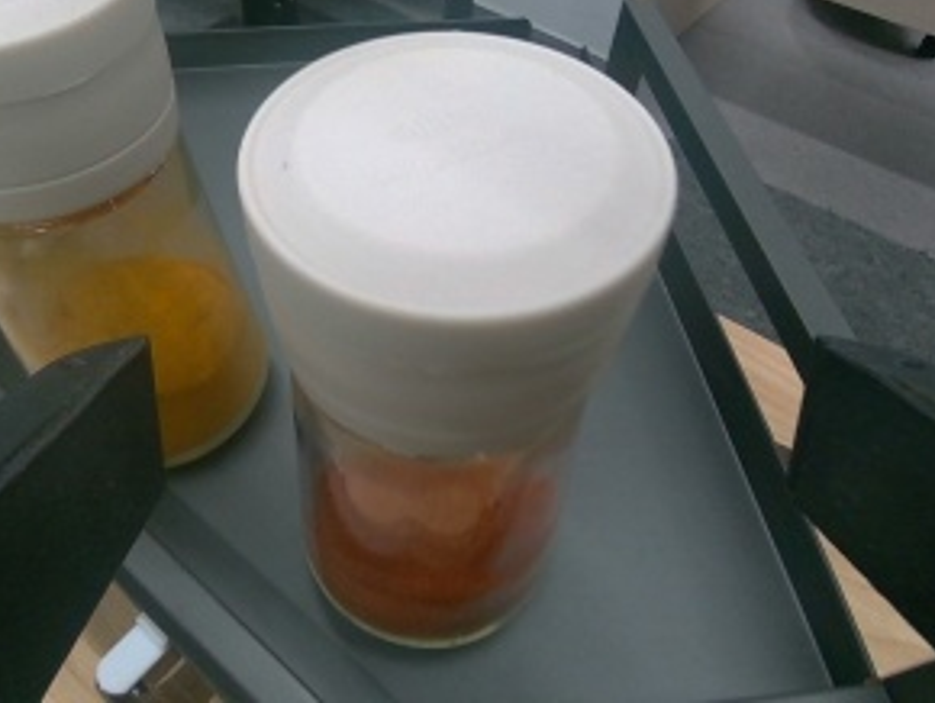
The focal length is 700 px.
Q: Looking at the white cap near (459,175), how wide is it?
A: 5.0 centimeters
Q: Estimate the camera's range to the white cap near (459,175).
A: 9.1 centimeters
